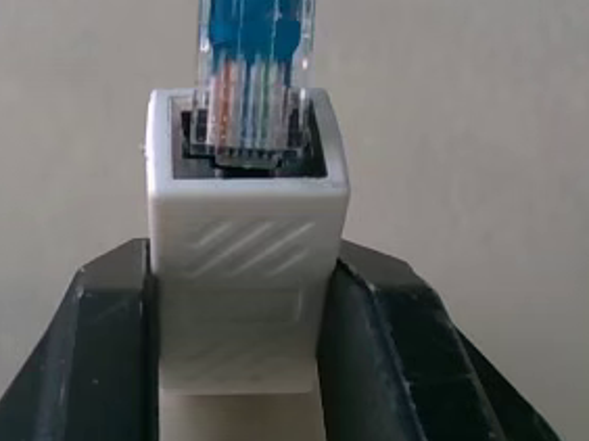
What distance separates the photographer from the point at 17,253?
120 millimetres

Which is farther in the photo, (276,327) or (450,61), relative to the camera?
(450,61)

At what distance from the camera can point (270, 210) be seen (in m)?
0.084

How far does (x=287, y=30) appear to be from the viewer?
0.083 metres

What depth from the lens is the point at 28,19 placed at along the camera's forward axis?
0.493ft

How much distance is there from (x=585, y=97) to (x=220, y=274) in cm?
10.2

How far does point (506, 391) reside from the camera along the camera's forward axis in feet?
0.237

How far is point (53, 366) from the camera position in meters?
0.071

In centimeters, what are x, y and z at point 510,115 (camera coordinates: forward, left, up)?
(15.7, -3.8, 1.9)

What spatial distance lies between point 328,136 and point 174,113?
0.056 ft

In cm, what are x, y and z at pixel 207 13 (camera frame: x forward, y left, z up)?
(8.3, 0.9, 2.1)

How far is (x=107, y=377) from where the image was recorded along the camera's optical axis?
6.8 centimetres

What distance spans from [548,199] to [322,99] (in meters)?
0.068

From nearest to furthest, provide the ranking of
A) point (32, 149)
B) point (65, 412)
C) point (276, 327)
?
point (65, 412), point (276, 327), point (32, 149)

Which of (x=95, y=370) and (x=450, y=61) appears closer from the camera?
(x=95, y=370)

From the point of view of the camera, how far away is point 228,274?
0.290 feet

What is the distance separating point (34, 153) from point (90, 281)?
0.184ft

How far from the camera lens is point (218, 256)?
0.284 feet

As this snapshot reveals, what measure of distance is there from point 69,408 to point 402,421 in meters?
0.027

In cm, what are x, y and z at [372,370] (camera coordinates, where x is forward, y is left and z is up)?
(7.5, -0.7, -1.3)

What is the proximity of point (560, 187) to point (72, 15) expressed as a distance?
0.093 meters

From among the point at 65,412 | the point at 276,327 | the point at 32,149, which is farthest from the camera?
the point at 32,149
